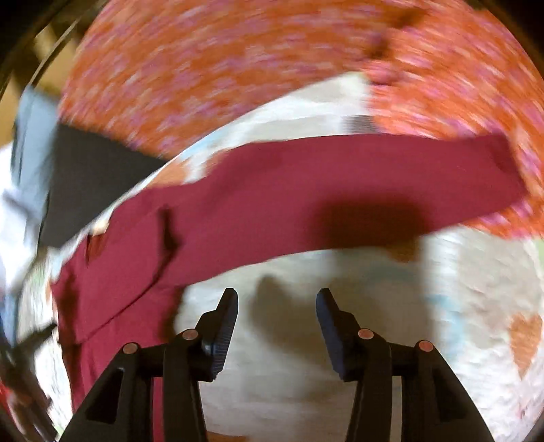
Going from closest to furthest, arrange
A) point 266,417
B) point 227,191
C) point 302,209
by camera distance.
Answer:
1. point 266,417
2. point 302,209
3. point 227,191

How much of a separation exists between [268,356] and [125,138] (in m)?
0.412

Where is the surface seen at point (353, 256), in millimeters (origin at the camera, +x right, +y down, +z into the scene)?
(57, 11, 142)

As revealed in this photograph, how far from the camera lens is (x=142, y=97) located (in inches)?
9.24

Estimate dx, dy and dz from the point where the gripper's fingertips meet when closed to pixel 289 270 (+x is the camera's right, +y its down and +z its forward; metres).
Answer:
(0.010, -0.015, 0.022)

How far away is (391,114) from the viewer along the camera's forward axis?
0.183m

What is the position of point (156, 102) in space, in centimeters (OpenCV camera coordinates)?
(-19.4, -23.1, 25.2)

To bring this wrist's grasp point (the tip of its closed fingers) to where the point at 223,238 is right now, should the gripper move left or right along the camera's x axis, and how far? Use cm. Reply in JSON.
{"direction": "left", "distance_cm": 4.2}

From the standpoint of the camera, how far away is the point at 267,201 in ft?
0.544

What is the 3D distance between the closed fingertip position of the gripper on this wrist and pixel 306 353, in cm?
4.3

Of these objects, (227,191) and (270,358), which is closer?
(270,358)

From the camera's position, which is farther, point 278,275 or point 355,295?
point 278,275

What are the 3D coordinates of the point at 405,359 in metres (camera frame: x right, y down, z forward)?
(0.053, 0.048, 0.062)

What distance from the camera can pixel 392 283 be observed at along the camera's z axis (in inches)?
4.89

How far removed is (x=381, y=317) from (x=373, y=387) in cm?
8.0

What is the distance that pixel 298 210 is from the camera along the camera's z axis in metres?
0.156

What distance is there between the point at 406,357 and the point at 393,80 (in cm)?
33.0

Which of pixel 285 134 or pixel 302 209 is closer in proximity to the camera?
pixel 302 209

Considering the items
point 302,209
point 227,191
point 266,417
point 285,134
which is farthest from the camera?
point 285,134

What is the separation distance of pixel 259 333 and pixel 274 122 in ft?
0.812

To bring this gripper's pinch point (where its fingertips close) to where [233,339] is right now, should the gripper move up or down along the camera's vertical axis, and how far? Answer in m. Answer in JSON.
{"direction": "down", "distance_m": 0.035}

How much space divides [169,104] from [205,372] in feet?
1.222

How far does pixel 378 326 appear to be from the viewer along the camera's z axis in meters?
0.115

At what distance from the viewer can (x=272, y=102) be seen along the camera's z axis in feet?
0.932

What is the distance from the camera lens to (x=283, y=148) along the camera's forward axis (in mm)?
178

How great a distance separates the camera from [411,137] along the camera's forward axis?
0.491 ft

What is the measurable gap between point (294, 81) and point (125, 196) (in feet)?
1.223
